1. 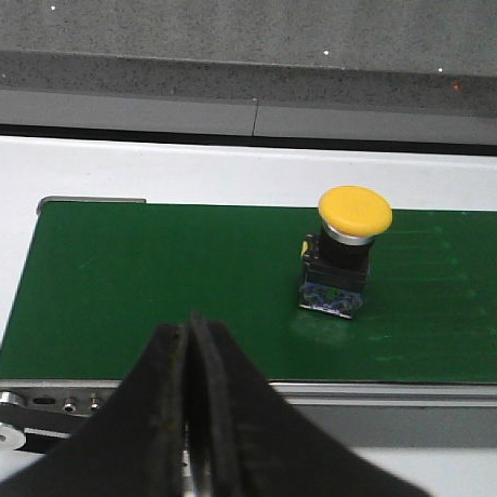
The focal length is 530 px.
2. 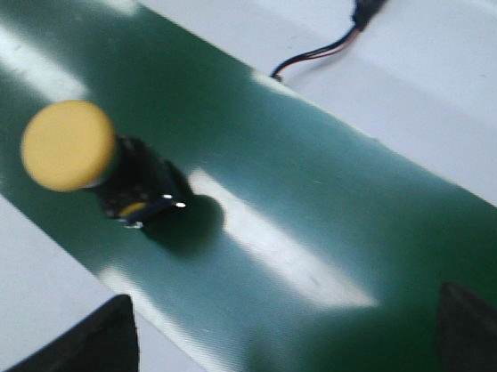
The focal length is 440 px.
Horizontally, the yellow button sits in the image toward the left.
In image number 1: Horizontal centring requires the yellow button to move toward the left.
